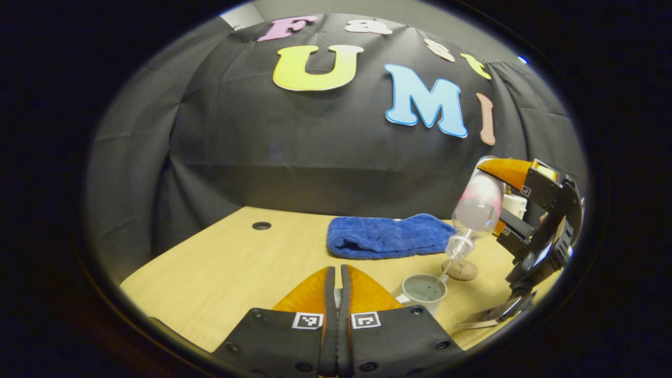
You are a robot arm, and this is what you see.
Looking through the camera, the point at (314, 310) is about seven centimetres away.
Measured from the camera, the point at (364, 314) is six centimetres away.
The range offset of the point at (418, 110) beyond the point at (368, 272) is twenty-one centimetres.
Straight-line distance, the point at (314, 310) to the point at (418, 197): sixty-two centimetres.
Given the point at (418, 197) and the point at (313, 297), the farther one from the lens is the point at (418, 197).
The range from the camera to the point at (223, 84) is forty-four centimetres.
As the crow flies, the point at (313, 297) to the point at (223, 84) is eighty-three centimetres.
